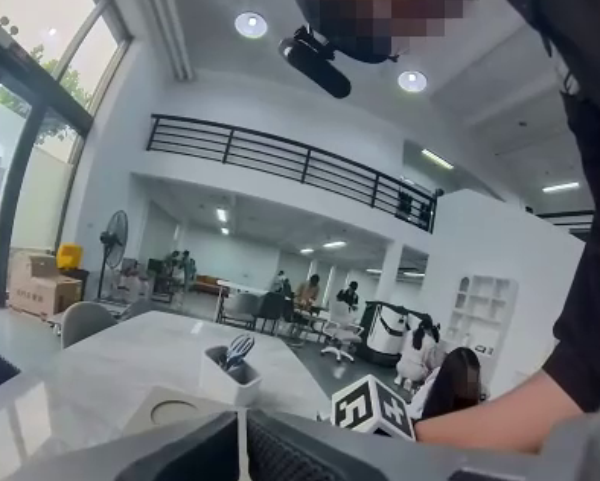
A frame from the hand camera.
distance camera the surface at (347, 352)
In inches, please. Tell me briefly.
The surface at (347, 352) sits 144 in from the camera.
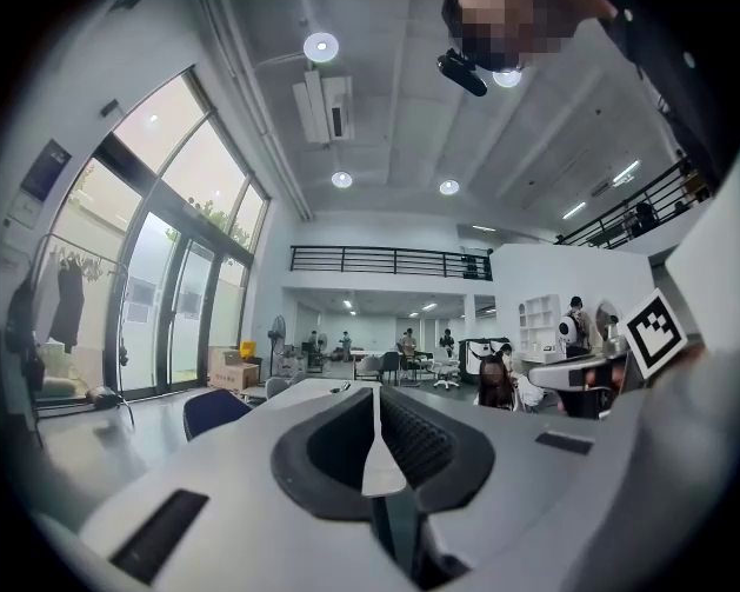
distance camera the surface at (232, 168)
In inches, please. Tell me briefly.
The surface at (232, 168) sits 96 in from the camera.
